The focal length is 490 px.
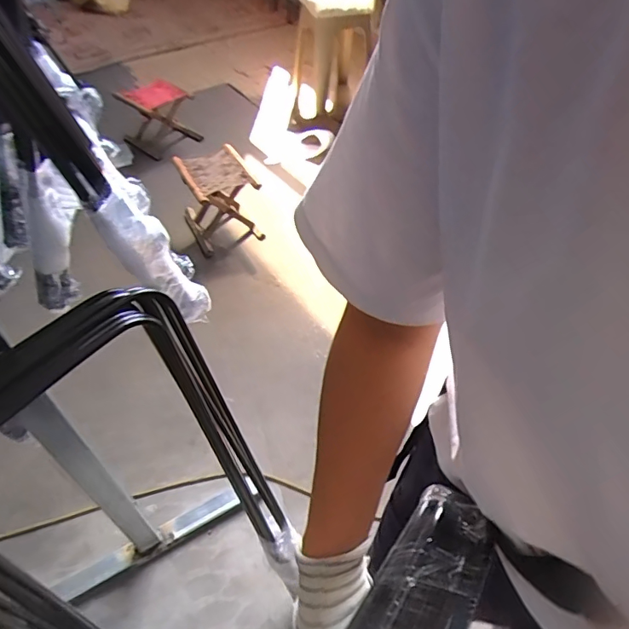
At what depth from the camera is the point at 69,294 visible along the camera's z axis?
906 millimetres

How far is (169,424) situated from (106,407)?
21.3 cm

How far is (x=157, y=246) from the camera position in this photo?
0.683 m

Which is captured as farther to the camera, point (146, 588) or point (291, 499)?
point (291, 499)

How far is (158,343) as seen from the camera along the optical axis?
0.673 metres

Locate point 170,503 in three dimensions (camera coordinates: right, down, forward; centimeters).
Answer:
(-36.0, 47.0, 121.7)

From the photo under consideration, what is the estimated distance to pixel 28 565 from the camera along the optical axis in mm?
1138

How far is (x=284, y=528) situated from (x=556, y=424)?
0.826 metres

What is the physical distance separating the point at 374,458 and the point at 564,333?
0.205 m

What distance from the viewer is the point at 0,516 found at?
120.6cm

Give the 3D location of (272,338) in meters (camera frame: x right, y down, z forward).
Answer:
(-0.139, 0.080, 1.610)

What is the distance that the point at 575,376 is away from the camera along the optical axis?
0.589ft

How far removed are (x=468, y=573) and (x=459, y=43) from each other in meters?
0.328

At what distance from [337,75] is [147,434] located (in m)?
2.178

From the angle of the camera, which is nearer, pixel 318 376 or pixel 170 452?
pixel 170 452

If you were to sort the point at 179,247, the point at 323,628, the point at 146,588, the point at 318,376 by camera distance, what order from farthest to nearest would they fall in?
the point at 179,247 > the point at 318,376 > the point at 146,588 > the point at 323,628

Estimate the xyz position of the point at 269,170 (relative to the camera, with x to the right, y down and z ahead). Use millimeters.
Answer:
(-215, -694, 2347)

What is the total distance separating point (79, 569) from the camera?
1.101 m

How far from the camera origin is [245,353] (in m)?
1.547

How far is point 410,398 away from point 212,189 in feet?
5.124

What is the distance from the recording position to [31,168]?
726 mm

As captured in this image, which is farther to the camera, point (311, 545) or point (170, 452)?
point (170, 452)

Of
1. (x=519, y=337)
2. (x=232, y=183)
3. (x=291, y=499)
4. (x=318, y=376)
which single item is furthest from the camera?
(x=232, y=183)
